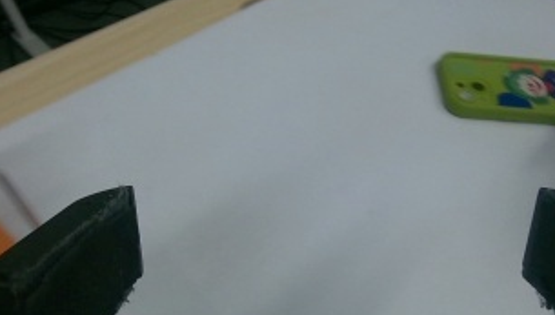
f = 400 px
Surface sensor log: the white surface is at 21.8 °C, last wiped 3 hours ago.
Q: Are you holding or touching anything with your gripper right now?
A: No, there is nothing between the gripper's fingers.
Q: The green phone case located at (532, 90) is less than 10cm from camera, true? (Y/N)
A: N
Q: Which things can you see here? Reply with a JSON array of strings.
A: ["white surface", "green phone case with a colorful design", "light wooden edge", "orange item at the left edge", "dark gripper fingers"]
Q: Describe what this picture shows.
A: A green phone case with a colorful design lies on a mostly bare white surface, with a light wooden edge at the upper left and two dark gripper fingers in the foreground.
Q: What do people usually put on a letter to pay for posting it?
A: A postage stamp
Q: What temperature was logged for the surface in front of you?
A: The surface was logged at 21.8 °C.
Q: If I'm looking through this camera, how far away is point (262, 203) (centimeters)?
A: 27.2
